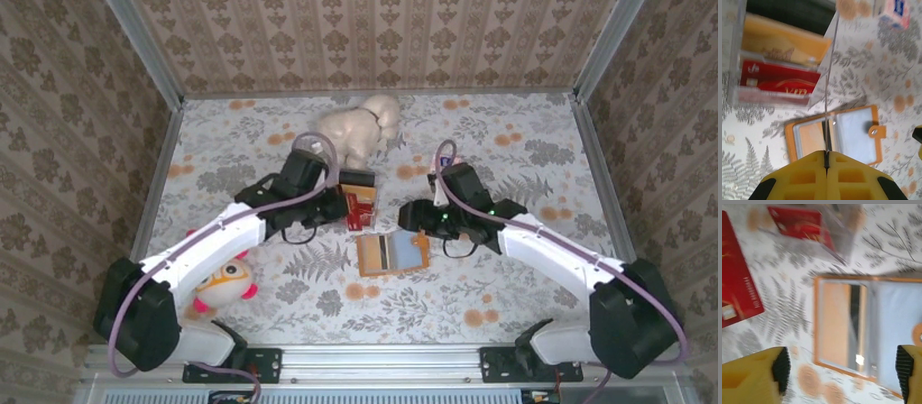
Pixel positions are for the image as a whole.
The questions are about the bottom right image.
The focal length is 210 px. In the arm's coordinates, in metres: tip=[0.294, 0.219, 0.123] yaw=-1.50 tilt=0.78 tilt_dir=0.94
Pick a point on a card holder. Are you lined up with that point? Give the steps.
Card holder: at (892, 308)
Spot straight below the gripper: (913, 321)
Offset right in the image ≈ -0.018 m
Offset up in the image ≈ 0.010 m
Image right, in the arm's axes = (cos(yaw), sin(yaw)) = (cos(-1.50), sin(-1.50)) = (0.071, -0.997)
Image up, in the arm's axes = (-sin(yaw), cos(yaw)) = (0.997, 0.071)
Move = offset right × image right + offset up × image up = -0.018 × (0.071, -0.997) + 0.010 × (0.997, 0.071) = (0.009, 0.019) m
New position = tip + move = (0.294, 0.219) + (0.009, 0.019) = (0.303, 0.238) m
Length of the move = √(0.009² + 0.019²) = 0.021 m
Lined up (within 0.02 m)? 0.021 ≥ 0.02, so no
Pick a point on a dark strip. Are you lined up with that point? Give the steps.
Dark strip: at (854, 302)
Spot straight below the gripper: (913, 321)
Offset right in the image ≈ -0.058 m
Offset up in the image ≈ 0.013 m
Image right, in the arm's axes = (cos(yaw), sin(yaw)) = (cos(-1.50), sin(-1.50)) = (0.071, -0.997)
Image up, in the arm's axes = (-sin(yaw), cos(yaw)) = (0.997, 0.071)
Move = offset right × image right + offset up × image up = -0.058 × (0.071, -0.997) + 0.013 × (0.997, 0.071) = (0.009, 0.059) m
New position = tip + move = (0.294, 0.219) + (0.009, 0.059) = (0.303, 0.278) m
Length of the move = √(0.009² + 0.059²) = 0.060 m
Lined up (within 0.02 m)? 0.060 ≥ 0.02, so no
